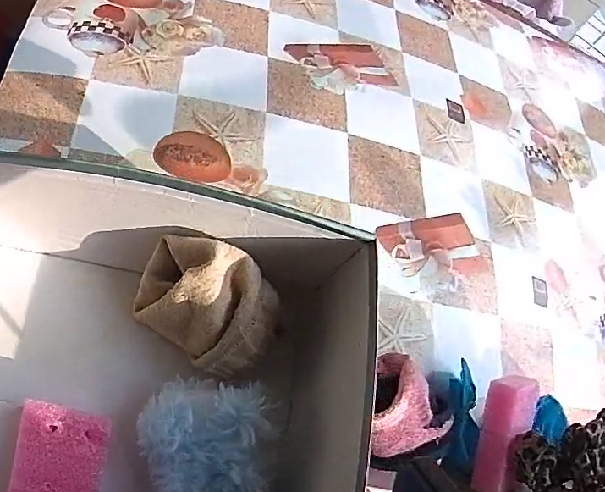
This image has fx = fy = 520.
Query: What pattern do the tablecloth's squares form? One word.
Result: Checkered
Query: How far away does the beige knit seen at <207, 299> sit from the point where this was shot?
Result: 24.3 cm
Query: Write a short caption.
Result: Soft odds and ends sorted in and around a box on a sunny table.
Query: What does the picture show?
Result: An open box holding a rolled beige cloth, a fluffy light blue item and a pink sponge sits on a patterned tablecloth, with more colourful items beside it.
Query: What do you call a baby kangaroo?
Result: A joey
Query: What's the camera's distance to the pink sponge seen at <56, 473>?
Result: 21.3 cm
